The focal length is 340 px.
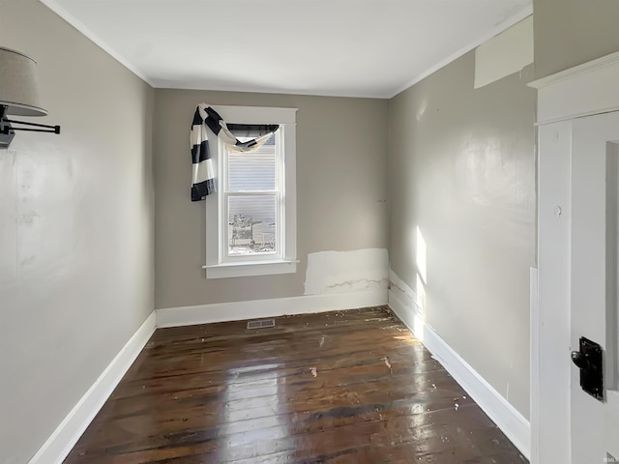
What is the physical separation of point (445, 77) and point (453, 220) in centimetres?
111

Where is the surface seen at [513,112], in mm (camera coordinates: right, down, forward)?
(1160, -681, 1957)

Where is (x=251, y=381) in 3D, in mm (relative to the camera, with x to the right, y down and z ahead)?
(-421, 1094, 2514)

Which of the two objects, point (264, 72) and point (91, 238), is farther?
point (264, 72)

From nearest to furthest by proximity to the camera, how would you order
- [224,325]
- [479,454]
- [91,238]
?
[479,454], [91,238], [224,325]

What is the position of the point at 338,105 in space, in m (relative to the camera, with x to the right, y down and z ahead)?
(0.32, -1.35, 3.68)

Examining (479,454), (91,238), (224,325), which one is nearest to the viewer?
(479,454)

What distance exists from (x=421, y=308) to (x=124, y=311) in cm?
253

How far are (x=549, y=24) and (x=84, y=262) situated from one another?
2.48m

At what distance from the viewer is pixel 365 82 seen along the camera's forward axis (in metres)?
3.24

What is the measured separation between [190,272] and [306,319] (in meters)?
1.30

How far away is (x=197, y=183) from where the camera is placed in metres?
3.33

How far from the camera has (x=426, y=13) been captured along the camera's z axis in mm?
1940

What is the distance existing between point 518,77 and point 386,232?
218 centimetres

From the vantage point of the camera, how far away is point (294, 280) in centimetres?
376

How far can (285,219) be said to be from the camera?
366 centimetres

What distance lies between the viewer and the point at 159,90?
3312 millimetres

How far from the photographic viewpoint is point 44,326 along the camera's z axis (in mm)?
1706

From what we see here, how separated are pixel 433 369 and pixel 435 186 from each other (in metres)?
1.46

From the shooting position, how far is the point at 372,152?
12.5 ft

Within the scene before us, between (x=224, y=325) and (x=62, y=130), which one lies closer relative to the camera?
(x=62, y=130)

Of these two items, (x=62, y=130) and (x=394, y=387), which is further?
(x=394, y=387)

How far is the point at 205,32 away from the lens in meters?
2.17
